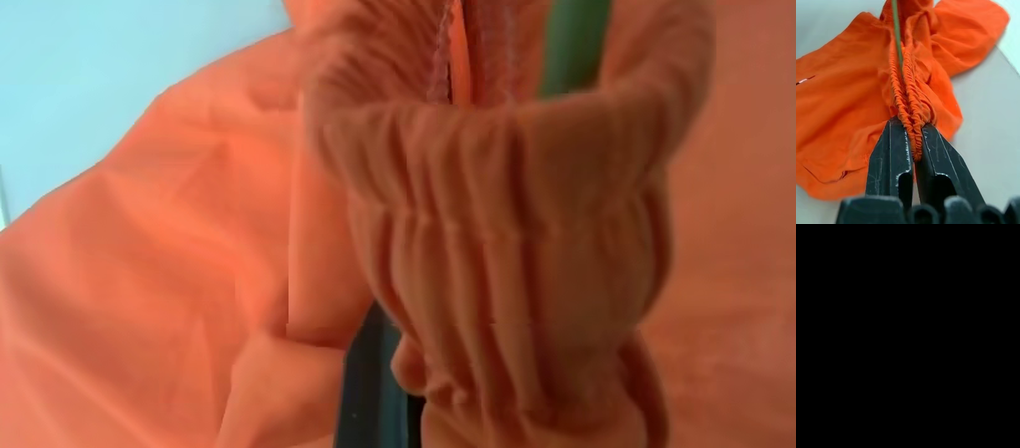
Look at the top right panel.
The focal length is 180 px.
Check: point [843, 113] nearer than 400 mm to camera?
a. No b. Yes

b

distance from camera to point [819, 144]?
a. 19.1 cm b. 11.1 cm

a

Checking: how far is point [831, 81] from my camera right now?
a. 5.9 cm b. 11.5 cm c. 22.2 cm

c

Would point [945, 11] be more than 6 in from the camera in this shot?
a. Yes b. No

a

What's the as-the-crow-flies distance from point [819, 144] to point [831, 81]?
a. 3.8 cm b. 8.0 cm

b

